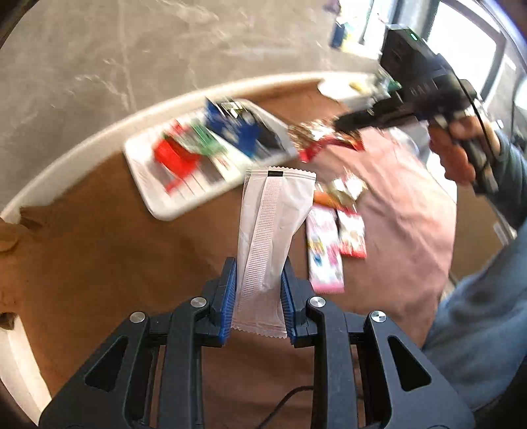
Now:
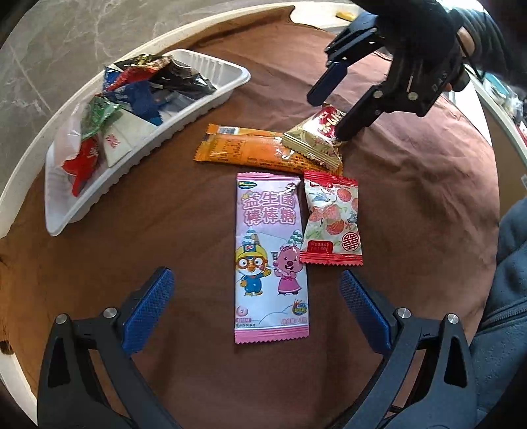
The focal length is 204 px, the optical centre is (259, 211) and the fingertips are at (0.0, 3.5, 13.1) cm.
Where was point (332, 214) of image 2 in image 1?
[350, 235]
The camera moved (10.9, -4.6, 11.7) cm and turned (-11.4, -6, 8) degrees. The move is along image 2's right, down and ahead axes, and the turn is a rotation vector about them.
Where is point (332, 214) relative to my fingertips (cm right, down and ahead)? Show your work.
Match in image 1: (350, 235)
Lens distortion: too large to triangulate
Depth by eye ≈ 13.8 cm
Right of the camera ≈ 5.2 cm
Down from the camera ≈ 0.2 cm
From the fingertips = (right, down, depth) - fingertips = (5.2, 0.2, 13.8) - (0.0, 3.5, 13.1) = (5.2, -3.3, 0.7) cm
If I closed now, would that point be between the fingertips? no
